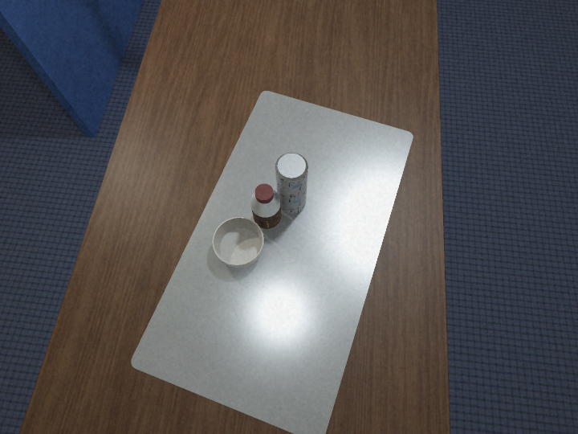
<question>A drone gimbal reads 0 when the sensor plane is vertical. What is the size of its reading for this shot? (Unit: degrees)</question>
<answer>67°</answer>
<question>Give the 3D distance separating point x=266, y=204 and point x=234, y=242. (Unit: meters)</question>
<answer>0.11m</answer>
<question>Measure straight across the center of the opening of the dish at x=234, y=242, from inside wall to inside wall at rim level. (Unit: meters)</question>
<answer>0.08m</answer>
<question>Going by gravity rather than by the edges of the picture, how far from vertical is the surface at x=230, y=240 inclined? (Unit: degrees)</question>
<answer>90°</answer>
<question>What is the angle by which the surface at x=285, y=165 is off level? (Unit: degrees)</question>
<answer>0°</answer>
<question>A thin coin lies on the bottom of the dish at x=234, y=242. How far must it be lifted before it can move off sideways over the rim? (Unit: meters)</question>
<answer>0.03m</answer>
